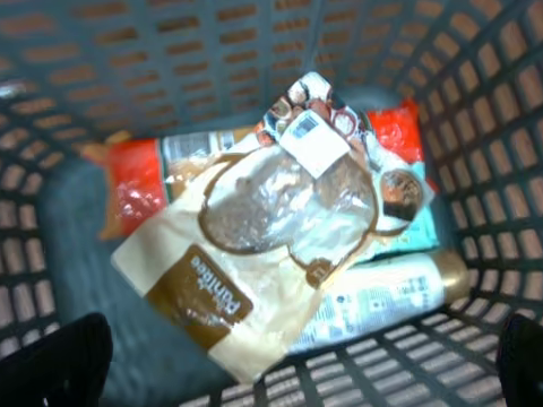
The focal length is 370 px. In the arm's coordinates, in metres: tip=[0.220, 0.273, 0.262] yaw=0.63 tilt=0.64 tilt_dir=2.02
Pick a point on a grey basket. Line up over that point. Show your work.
Grey basket: pixel (527, 74)
Where the gripper would land: (263, 289)
Offset right in the picture ≈ 0.162 m
Offset up in the picture ≈ 0.142 m
Picture right, in the arm's axes = (cos(yaw), sin(yaw)) = (cos(0.63), sin(0.63)) = (0.808, 0.589)
Picture up, in the arm's axes = (-sin(yaw), cos(yaw)) = (-0.589, 0.808)
Move = offset right × picture right + offset up × picture up = 0.162 × (0.808, 0.589) + 0.142 × (-0.589, 0.808) = (0.047, 0.210) m
Goal = tip + move = (0.220, 0.273) + (0.047, 0.210) = (0.267, 0.483) m
Distance to move = √(0.047² + 0.210²) = 0.215 m
Lined up already (within 0.02 m)? 0.215 ≥ 0.02, so no
